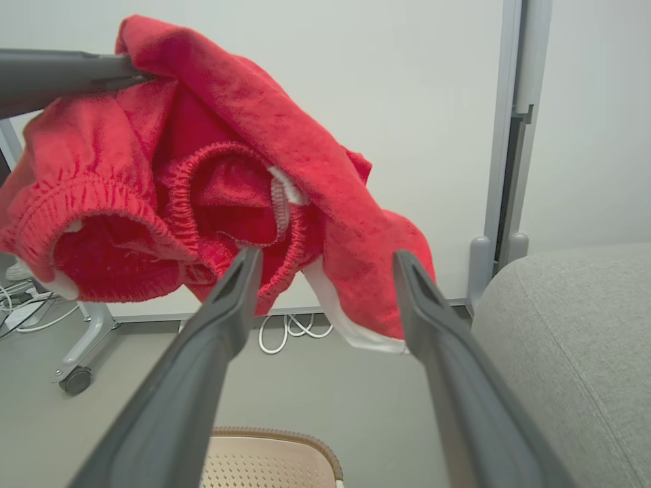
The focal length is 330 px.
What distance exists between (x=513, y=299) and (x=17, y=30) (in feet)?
3.06

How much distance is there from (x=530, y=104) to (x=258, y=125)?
0.62m

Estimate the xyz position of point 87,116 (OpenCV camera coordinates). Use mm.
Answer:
(-94, -50, 129)

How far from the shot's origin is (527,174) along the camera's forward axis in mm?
629

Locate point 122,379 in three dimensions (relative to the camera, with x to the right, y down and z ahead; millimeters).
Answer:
(-486, 323, 787)

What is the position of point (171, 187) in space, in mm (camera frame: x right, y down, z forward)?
(-65, -24, 140)

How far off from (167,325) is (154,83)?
94.2 centimetres

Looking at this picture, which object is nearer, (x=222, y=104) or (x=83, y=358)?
(x=222, y=104)

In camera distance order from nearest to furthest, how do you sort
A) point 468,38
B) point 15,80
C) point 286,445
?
1. point 15,80
2. point 286,445
3. point 468,38

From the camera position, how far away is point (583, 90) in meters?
0.55

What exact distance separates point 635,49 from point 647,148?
18.6cm

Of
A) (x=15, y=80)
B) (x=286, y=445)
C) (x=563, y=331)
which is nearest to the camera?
(x=15, y=80)

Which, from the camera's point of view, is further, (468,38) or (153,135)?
(468,38)

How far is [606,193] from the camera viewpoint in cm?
63.1

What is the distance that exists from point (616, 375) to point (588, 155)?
51.3cm

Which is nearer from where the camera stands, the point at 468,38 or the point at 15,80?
the point at 15,80

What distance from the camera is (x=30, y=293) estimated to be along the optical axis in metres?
1.14

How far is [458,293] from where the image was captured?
0.77 metres

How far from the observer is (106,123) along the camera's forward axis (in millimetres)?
131

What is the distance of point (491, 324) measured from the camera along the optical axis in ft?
1.38

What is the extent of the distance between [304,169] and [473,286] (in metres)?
0.72

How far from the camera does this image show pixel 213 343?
73 millimetres

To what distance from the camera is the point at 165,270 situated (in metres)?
0.15
